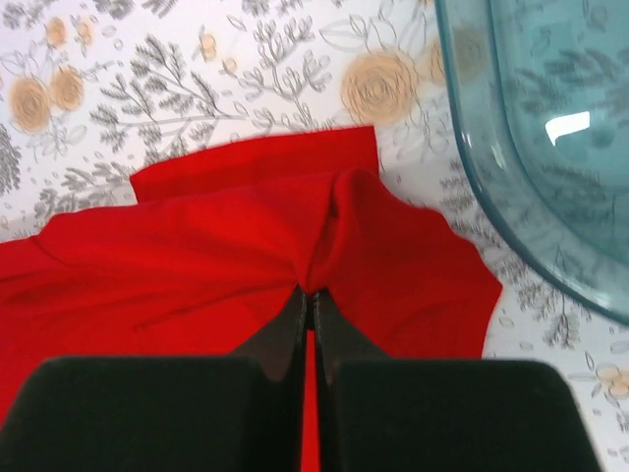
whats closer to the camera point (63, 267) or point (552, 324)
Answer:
point (552, 324)
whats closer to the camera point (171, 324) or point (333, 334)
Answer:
point (333, 334)
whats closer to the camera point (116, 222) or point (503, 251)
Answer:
point (503, 251)
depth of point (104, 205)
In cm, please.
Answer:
27.6 cm
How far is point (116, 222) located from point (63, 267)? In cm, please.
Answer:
7.0 cm
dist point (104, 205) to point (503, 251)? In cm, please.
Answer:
26.2 cm
